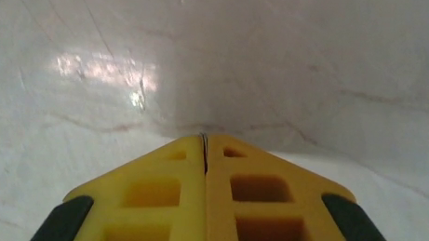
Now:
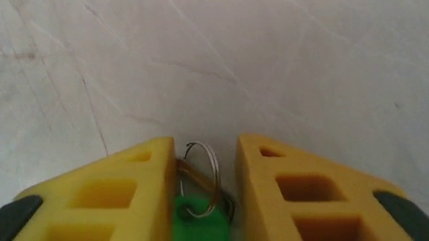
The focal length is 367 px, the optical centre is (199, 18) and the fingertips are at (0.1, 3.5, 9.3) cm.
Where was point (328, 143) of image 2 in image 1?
[352, 59]
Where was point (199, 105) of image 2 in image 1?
[215, 18]
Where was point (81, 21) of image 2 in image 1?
out of view
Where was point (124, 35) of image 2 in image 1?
out of view
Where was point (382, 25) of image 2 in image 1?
out of view
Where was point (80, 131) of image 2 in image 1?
[83, 42]
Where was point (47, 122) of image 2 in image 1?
[45, 32]
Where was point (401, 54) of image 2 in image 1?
out of view
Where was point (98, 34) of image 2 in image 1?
out of view
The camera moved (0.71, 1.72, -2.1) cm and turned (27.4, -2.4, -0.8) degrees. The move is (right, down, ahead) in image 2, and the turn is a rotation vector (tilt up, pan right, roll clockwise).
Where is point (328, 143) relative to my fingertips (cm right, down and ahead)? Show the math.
In image 1: (352, 59)
Lens distortion: small
With the camera's turn undone = (352, 59) rotated by (-27.4, 2.4, 0.8) degrees = (401, 270)
Disparity in y = 270 − 143 = 127 px
Pixels from centre = 270 − 18 = 252 px
Depth = (focal length × move down − pixels from centre × move ahead) ÷ disparity = (367 × 1.72 − 252 × (-2.1)) ÷ 127 = (631.24 − (-529.2)) ÷ 127 = 1160.44 ÷ 127 = 9.1 cm
Right of the camera = (x − centre x) × depth ÷ focal length = (328 − 199) × 9.1 ÷ 367 = 3.2 cm
Down from the camera = (y − centre y) × depth ÷ focal length = (143 − 18) × 9.1 ÷ 367 = 3.1 cm
Offset = (right, down, depth) − fingertips = (3.2, 3.1, 9.1) − (0.1, 3.5, 9.3) = (3.1, -0.4, -0.2) cm
Between the fingers? maybe
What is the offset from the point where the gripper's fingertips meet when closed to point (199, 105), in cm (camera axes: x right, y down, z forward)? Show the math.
In image 1: (215, 18)
Lens distortion: small
With the camera's turn undone = (215, 18) rotated by (-27.4, 2.4, 0.8) degrees = (232, 209)
Disparity in y = 209 − 105 = 104 px
Pixels from centre = 209 − 18 = 191 px
Depth = (focal length × move down − pixels from centre × move ahead) ÷ disparity = (367 × 1.72 − 191 × (-2.1)) ÷ 104 = (631.24 − (-401.1)) ÷ 104 = 1032.34 ÷ 104 = 9.9 cm
Right of the camera = (x − centre x) × depth ÷ focal length = (199 − 199) × 9.9 ÷ 367 = 0.0 cm
Down from the camera = (y − centre y) × depth ÷ focal length = (105 − 18) × 9.9 ÷ 367 = 2.3 cm
Offset = (right, down, depth) − fingertips = (0.0, 2.3, 9.9) − (0.1, 3.5, 9.3) = (-0.1, -1.2, 0.6) cm
Between the fingers? maybe
